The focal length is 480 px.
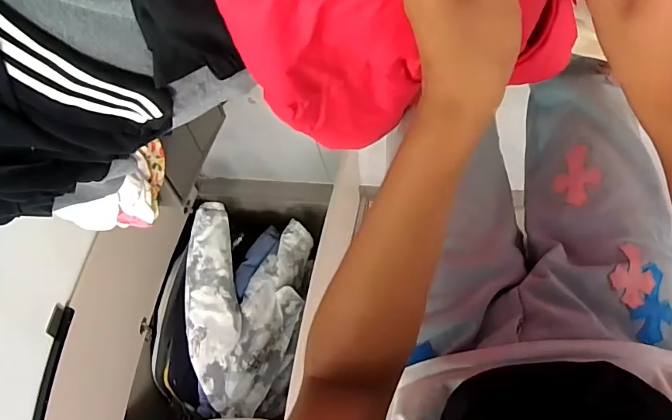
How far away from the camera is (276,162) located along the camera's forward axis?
188.5 cm

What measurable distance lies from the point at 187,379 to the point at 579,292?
4.947ft

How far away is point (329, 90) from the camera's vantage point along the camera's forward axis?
1.364 feet

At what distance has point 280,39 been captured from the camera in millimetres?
325

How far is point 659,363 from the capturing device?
1.185 feet

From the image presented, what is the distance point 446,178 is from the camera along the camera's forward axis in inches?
10.41

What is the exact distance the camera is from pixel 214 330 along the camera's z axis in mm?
1559

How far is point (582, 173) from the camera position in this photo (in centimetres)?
52.8

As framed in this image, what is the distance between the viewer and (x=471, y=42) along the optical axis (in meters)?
0.222

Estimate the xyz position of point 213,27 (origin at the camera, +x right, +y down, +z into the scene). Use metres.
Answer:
(-0.111, -0.147, 0.378)

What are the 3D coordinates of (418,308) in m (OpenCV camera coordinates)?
(0.055, 0.070, 0.331)

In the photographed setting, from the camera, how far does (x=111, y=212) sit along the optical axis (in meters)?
1.170

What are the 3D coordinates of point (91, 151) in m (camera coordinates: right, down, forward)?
(-0.318, -0.057, 0.550)
